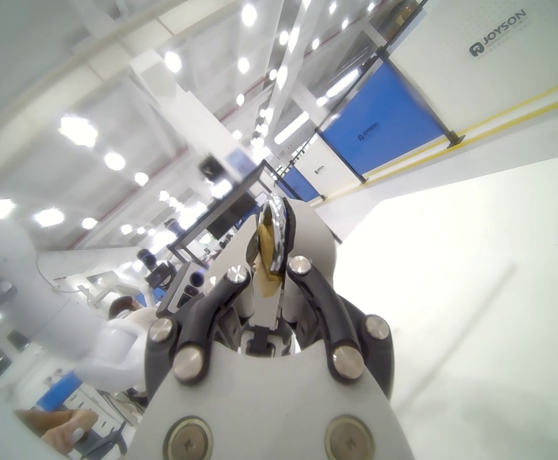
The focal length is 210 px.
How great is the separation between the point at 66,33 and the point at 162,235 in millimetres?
4616

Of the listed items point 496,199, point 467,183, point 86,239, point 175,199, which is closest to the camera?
point 496,199

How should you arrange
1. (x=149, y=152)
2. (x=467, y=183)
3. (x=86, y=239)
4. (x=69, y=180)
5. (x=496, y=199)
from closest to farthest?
(x=496, y=199)
(x=467, y=183)
(x=69, y=180)
(x=149, y=152)
(x=86, y=239)

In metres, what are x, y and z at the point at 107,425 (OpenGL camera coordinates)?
(-1.941, -2.356, -2.137)

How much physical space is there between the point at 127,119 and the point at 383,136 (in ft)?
11.983

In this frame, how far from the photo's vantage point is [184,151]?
471.6 centimetres

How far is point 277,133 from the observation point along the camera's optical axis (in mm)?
5970

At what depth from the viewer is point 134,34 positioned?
2250 millimetres

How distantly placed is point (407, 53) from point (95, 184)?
479.3 centimetres

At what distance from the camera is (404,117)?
2233 millimetres

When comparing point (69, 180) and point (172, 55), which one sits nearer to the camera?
point (172, 55)

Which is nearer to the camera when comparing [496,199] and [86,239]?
[496,199]

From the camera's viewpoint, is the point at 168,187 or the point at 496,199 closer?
the point at 496,199

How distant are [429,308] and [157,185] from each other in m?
5.433

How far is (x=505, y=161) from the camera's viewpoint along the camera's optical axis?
4.126 feet

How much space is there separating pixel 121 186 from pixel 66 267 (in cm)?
193.6

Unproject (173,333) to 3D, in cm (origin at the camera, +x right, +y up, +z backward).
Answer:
(-3.3, -3.6, -6.6)

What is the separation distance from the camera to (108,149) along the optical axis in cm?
322.0

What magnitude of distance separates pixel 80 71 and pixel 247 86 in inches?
119.73

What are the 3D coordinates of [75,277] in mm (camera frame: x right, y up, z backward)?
(-4279, -1216, -4223)

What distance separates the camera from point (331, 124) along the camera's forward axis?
3.049m

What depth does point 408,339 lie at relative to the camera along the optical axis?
0.269 meters

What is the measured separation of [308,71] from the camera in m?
4.942
